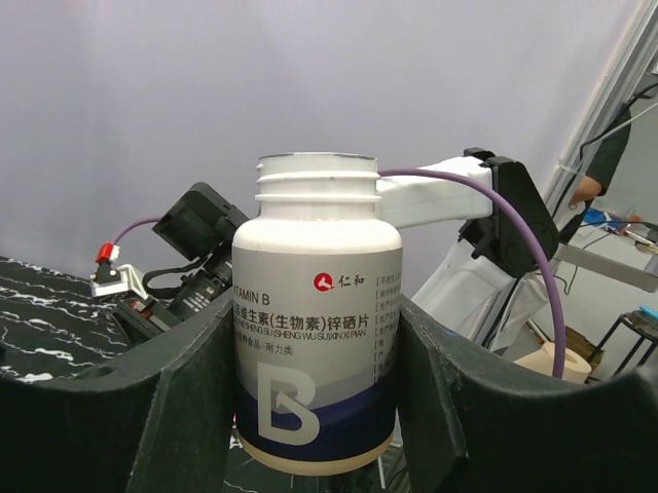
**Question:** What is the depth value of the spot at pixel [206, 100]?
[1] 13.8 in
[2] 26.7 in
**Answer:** [2] 26.7 in

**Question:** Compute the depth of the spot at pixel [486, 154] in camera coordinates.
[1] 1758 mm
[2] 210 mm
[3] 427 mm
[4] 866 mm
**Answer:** [3] 427 mm

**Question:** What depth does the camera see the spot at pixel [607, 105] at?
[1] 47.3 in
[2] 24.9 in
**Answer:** [2] 24.9 in

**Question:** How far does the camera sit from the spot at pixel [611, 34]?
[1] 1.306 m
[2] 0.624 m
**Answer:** [2] 0.624 m

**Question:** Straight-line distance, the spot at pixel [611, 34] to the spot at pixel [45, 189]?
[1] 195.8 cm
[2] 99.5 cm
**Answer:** [2] 99.5 cm

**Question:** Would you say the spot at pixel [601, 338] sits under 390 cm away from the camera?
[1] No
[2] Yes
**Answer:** [2] Yes

